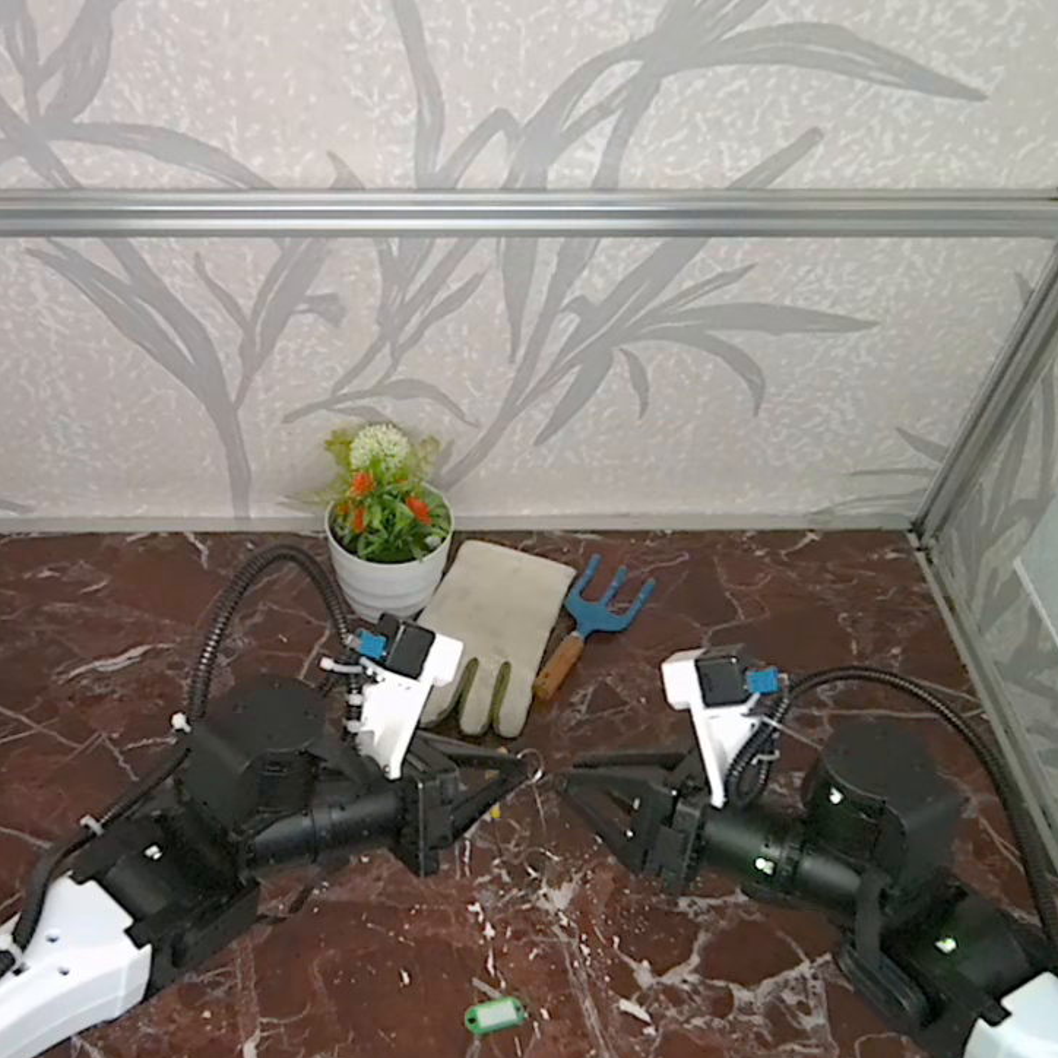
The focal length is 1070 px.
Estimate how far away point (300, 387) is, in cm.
114.9
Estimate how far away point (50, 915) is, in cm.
53.0
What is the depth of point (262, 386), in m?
1.149
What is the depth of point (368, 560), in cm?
104.5
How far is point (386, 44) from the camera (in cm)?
88.5
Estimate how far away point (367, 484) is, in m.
1.010
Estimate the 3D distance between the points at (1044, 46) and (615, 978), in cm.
84.9
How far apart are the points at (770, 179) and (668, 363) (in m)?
0.209
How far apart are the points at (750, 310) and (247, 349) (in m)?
0.510
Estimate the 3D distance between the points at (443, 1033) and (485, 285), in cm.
69.4
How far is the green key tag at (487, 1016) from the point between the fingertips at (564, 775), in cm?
27.4
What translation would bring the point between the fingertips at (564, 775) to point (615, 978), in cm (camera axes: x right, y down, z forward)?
7.5, 19.7, 18.4
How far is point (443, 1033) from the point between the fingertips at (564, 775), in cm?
28.8
